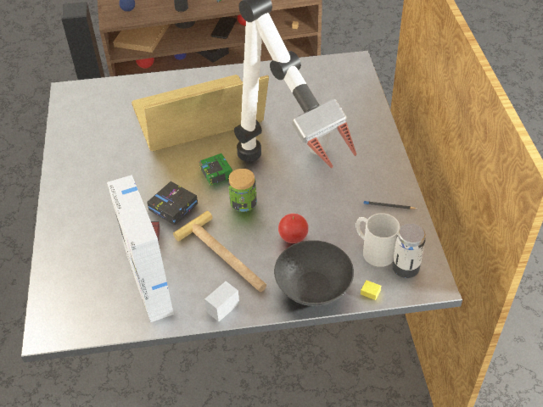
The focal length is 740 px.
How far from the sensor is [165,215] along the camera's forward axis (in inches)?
76.18

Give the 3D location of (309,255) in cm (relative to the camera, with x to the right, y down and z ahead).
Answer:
(9.3, 12.9, 182.5)

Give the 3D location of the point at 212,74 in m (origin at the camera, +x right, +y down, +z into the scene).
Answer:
(-0.190, -0.416, 2.372)

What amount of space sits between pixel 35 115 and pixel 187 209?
197.8cm

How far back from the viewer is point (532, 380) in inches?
102.22

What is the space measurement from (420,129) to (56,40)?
8.219 feet

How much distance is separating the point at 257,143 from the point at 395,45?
210.9cm

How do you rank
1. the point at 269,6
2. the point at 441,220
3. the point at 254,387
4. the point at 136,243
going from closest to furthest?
1. the point at 136,243
2. the point at 269,6
3. the point at 441,220
4. the point at 254,387

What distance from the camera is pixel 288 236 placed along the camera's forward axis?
1844 millimetres

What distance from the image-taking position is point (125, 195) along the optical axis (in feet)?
5.34

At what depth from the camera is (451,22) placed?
1.91m

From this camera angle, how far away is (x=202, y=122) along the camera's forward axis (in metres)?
2.09

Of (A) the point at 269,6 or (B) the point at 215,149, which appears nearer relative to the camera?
(A) the point at 269,6

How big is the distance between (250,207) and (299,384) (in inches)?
36.29

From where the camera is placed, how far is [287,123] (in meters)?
2.20

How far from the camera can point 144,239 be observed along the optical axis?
1.54 meters

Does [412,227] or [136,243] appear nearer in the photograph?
[136,243]
